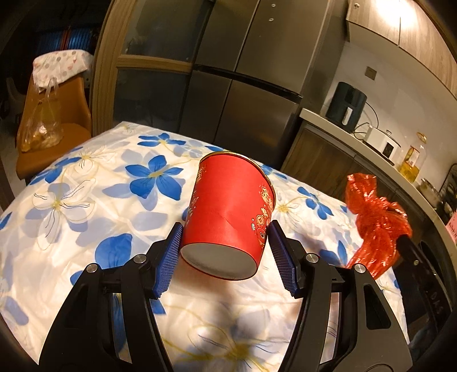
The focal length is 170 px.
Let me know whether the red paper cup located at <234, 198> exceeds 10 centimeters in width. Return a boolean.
False
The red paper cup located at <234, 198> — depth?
4.4 inches.
